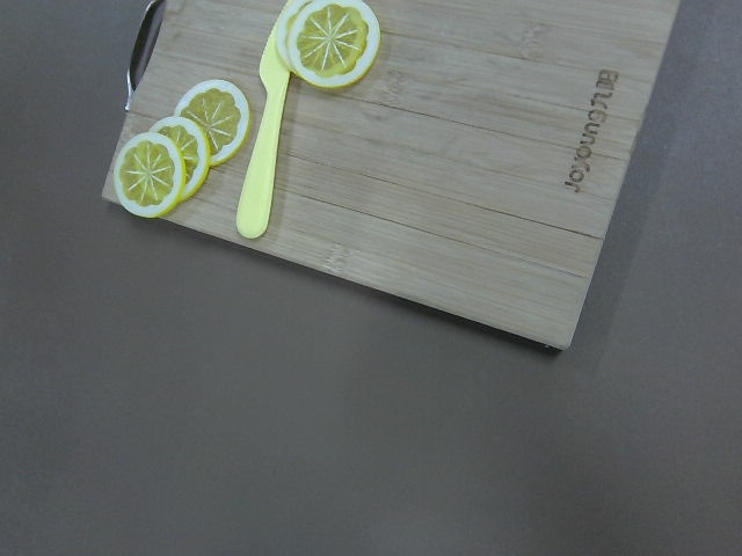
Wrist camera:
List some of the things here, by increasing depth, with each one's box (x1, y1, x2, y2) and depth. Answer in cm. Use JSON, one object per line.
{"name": "wooden cutting board", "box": [117, 0, 679, 349], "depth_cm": 30.9}
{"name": "lemon slice", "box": [288, 0, 380, 88], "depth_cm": 33.0}
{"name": "yellow plastic knife", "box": [237, 25, 290, 239], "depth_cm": 33.7}
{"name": "lemon slice", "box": [276, 0, 311, 70], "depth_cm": 33.9}
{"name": "lemon slice", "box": [150, 116, 211, 200], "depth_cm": 35.1}
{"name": "lemon slice", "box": [175, 80, 250, 167], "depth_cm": 35.5}
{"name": "lemon slice", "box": [114, 132, 186, 218], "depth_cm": 36.0}

